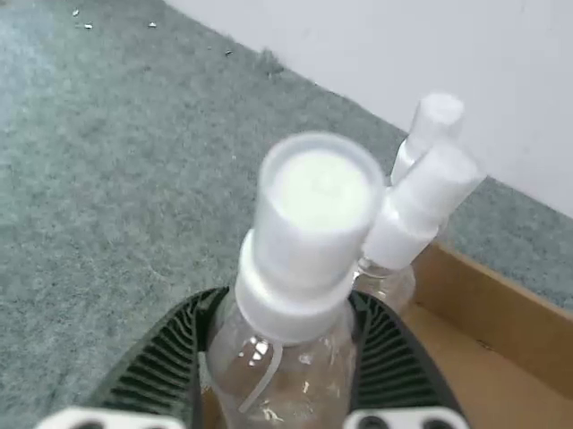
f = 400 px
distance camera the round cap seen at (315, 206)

66 mm

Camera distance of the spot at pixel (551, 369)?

238 mm

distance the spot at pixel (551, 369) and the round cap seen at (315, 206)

245 mm

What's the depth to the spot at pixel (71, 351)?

229 mm

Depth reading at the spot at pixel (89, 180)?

336 mm

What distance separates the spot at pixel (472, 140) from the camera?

442 mm

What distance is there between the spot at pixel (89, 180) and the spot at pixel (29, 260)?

88 mm

